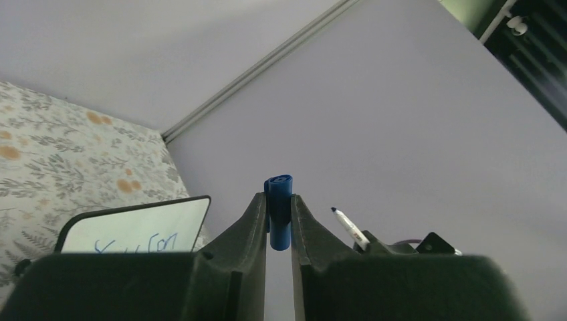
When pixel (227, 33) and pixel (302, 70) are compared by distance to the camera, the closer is pixel (227, 33).
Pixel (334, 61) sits 35 inches from the camera.
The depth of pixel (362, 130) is 34 inches.
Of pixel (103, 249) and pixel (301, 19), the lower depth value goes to pixel (103, 249).
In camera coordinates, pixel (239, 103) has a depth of 38 inches.
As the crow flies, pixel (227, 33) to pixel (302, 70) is 11 inches.
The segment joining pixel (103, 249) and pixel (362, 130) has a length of 28 inches.
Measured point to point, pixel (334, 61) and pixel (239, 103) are 13 inches apart.
